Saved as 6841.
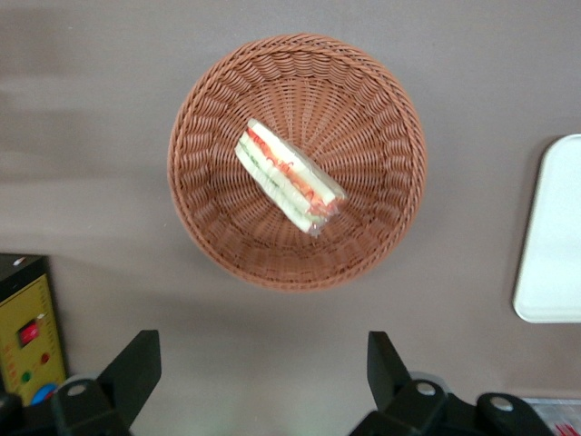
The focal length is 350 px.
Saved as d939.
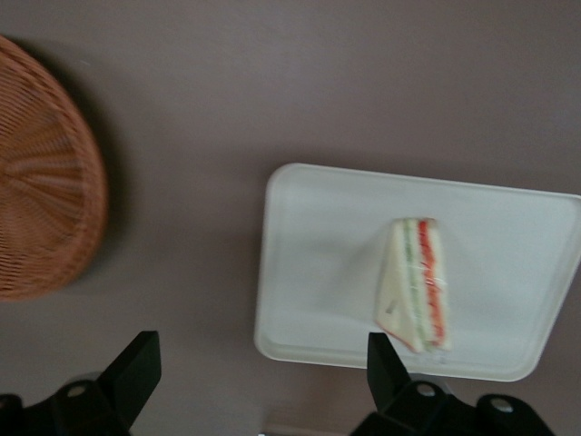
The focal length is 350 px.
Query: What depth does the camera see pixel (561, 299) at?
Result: 17.4 in
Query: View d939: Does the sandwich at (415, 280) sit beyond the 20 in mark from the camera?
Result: no
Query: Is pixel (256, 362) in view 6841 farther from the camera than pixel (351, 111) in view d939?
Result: yes
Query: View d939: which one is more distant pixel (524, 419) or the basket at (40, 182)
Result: the basket at (40, 182)
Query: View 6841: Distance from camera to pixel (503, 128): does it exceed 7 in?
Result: yes
